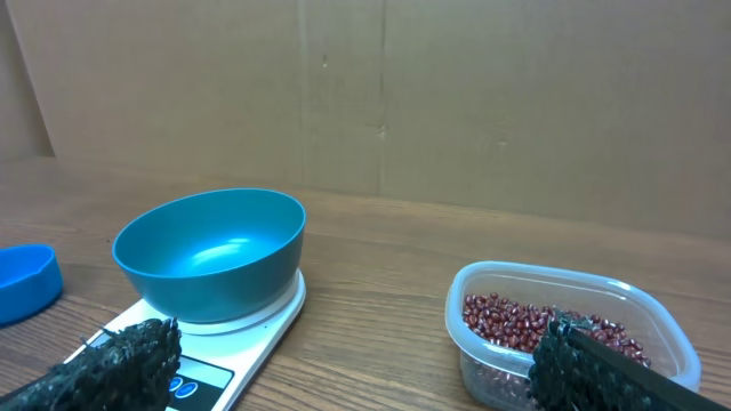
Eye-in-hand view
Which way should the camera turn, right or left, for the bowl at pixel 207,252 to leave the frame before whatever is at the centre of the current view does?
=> right
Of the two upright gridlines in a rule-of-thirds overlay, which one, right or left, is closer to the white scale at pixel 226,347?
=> left
